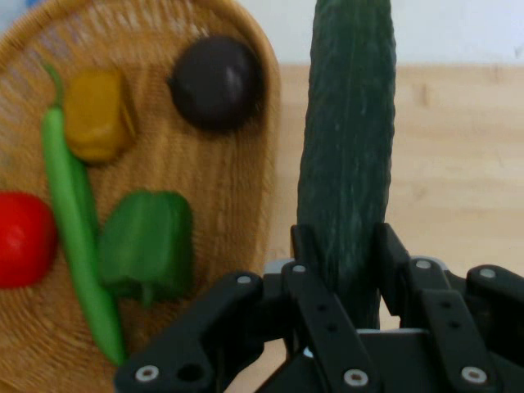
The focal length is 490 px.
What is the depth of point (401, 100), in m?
0.455
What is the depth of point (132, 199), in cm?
37.3
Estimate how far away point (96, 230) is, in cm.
41.6
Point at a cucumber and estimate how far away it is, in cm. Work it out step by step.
Position in the image: (345, 182)
Opposite edges: (302, 158), (389, 165)
Span in the image = sqrt((389 - 302)**2 + (165 - 158)**2) = 87 px
Real span ~ 3.5 cm
Distance from the camera = focal length * real span / span in the image = 490 * 3.5 / 87 = 19.7 cm
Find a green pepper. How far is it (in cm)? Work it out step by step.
Position in the image: (144, 241)
Opposite edges: (145, 191), (145, 306)
Span in the image = 306 - 191 = 115 px
Real span ~ 8.5 cm
Distance from the camera = focal length * real span / span in the image = 490 * 8.5 / 115 = 36.2 cm
